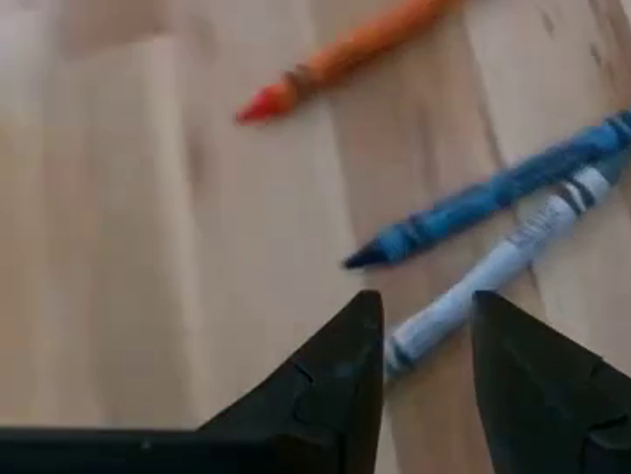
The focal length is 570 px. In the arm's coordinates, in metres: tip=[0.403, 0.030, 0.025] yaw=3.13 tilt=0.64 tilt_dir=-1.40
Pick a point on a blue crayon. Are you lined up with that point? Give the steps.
Blue crayon: at (507, 181)
Going straight down, the gripper lands at: (440, 334)
Offset right in the picture ≈ 0.019 m
Offset up in the picture ≈ 0.040 m
Picture right, in the arm's axes = (cos(yaw), sin(yaw)) = (cos(3.13), sin(3.13)) = (-1.000, 0.012)
Picture up, in the arm's axes = (-sin(yaw), cos(yaw)) = (-0.012, -1.000)
Move = offset right · picture right + offset up · picture up = 0.019 · (-1.000, 0.012) + 0.040 · (-0.012, -1.000) = (-0.019, -0.040) m
Target = tip + move = (0.403, 0.030) + (-0.019, -0.040) = (0.384, -0.010) m
Distance to move = √((-0.019)² + (-0.040)²) = 0.044 m
Lined up (within 0.02 m)? 0.044 ≥ 0.02, so no
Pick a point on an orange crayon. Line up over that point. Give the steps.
Orange crayon: at (376, 32)
Going straight down, the gripper lands at: (440, 334)
Offset right in the picture ≈ -0.016 m
Offset up in the picture ≈ 0.085 m
Picture right, in the arm's axes = (cos(yaw), sin(yaw)) = (cos(3.13), sin(3.13)) = (-1.000, 0.012)
Picture up, in the arm's axes = (-sin(yaw), cos(yaw)) = (-0.012, -1.000)
Move = offset right · picture right + offset up · picture up = -0.016 · (-1.000, 0.012) + 0.085 · (-0.012, -1.000) = (0.015, -0.085) m
Target = tip + move = (0.403, 0.030) + (0.015, -0.085) = (0.418, -0.055) m
Distance to move = √(0.015² + (-0.085)²) = 0.086 m
Lined up before the move (within 0.02 m)? 0.086 ≥ 0.02, so no
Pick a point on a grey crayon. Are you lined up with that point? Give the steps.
Grey crayon: at (492, 268)
Going straight down, the gripper lands at: (440, 334)
Offset right in the picture ≈ 0.014 m
Offset up in the picture ≈ 0.017 m
Picture right, in the arm's axes = (cos(yaw), sin(yaw)) = (cos(3.13), sin(3.13)) = (-1.000, 0.012)
Picture up, in the arm's axes = (-sin(yaw), cos(yaw)) = (-0.012, -1.000)
Move = offset right · picture right + offset up · picture up = 0.014 · (-1.000, 0.012) + 0.017 · (-0.012, -1.000) = (-0.014, -0.017) m
Target = tip + move = (0.403, 0.030) + (-0.014, -0.017) = (0.389, 0.013) m
Distance to move = √((-0.014)² + (-0.017)²) = 0.022 m
Lined up (within 0.02 m)? 0.022 ≥ 0.02, so no
